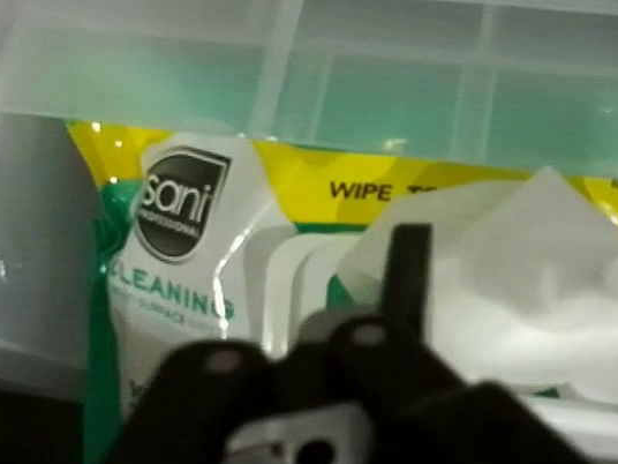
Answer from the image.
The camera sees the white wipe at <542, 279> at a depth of 171mm.
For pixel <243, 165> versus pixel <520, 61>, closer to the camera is pixel <520, 61>.
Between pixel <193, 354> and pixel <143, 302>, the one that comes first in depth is pixel <193, 354>.
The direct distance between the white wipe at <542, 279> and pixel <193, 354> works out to 84mm.
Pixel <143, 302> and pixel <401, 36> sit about 115mm from each other.
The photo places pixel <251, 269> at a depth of 240mm.
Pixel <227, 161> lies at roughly 241mm from the camera.
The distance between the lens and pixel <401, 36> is 211mm.
